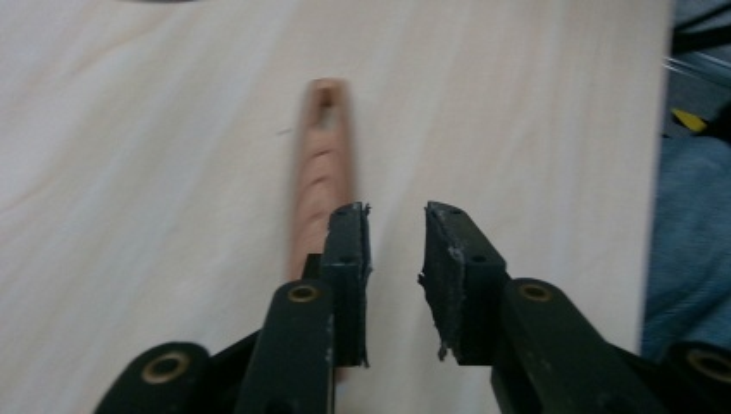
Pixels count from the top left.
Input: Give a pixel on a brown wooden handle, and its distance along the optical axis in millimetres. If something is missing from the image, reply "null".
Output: (321, 173), 148 mm
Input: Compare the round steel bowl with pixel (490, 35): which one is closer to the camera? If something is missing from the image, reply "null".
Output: null
